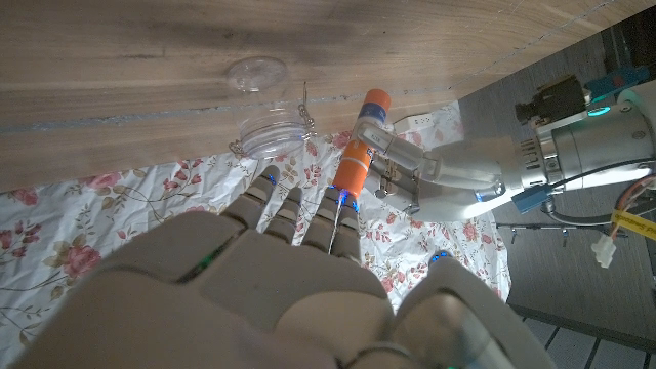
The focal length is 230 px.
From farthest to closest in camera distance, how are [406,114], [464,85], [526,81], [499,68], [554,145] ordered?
[526,81] → [406,114] → [464,85] → [499,68] → [554,145]

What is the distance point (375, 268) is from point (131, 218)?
625 mm

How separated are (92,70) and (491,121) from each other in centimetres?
214.5

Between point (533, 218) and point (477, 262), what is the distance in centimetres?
110.6

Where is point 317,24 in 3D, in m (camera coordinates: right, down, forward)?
(-0.014, -0.152, 0.223)

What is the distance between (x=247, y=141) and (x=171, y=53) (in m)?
0.093

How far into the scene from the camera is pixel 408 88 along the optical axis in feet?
1.658

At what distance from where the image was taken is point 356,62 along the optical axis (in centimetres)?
32.0

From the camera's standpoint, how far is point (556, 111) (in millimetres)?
182

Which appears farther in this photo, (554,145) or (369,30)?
(369,30)

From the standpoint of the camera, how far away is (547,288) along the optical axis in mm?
1719

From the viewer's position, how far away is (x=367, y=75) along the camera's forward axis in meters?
0.376

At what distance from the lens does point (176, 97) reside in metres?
0.273

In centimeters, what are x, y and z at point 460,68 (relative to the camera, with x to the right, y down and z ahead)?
(26.9, -24.0, 47.9)

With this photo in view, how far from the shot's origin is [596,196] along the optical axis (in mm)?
1375

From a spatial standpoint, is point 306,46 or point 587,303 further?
point 587,303

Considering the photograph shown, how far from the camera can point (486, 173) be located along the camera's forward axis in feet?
0.619

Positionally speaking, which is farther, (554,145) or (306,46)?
(306,46)

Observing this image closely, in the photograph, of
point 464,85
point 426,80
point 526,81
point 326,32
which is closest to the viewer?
point 326,32

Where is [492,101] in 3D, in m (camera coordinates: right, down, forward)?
(1.197, -0.624, 1.712)

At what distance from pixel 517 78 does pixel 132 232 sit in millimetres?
2142

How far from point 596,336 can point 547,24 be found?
2.147 m

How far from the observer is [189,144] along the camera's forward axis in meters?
0.436
